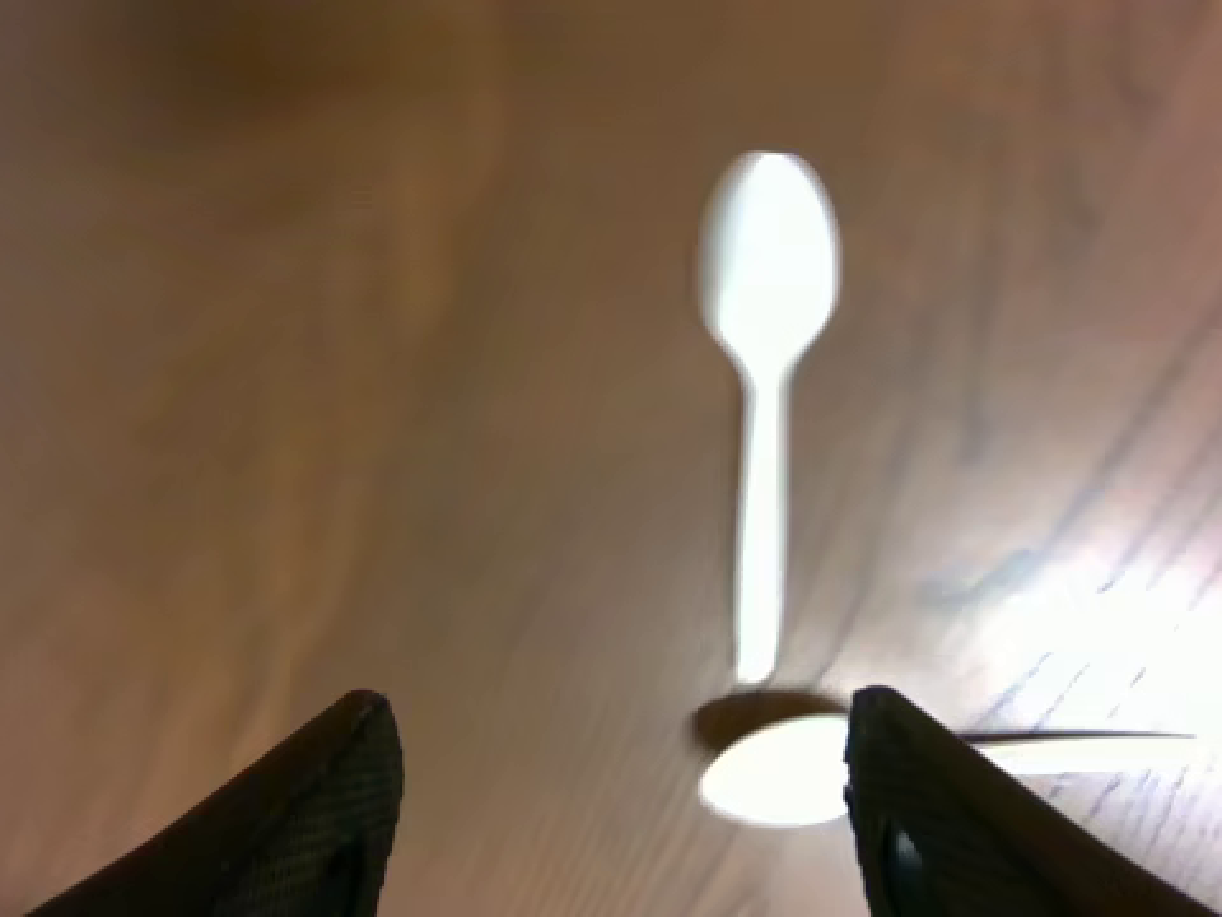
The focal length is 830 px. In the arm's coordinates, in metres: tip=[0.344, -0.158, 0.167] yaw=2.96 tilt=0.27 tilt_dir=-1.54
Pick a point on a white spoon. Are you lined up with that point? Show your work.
White spoon: at (772, 227)
Going straight down, the gripper lands at: (645, 473)
Gap right in the picture ≈ 0.039 m
Gap up in the picture ≈ 0.078 m
Picture right, in the arm's axes = (cos(yaw), sin(yaw)) = (cos(2.96), sin(2.96)) = (-0.984, 0.181)
Picture up, in the arm's axes = (-sin(yaw), cos(yaw)) = (-0.181, -0.984)
Move = gap right × picture right + gap up × picture up = 0.039 × (-0.984, 0.181) + 0.078 × (-0.181, -0.984) = (-0.052, -0.070) m
Goal = tip + move = (0.344, -0.158) + (-0.052, -0.070) = (0.292, -0.228) m
Length of the move = √((-0.052)² + (-0.070)²) = 0.087 m
Lined up (within 0.02 m)? 0.087 ≥ 0.02, so no
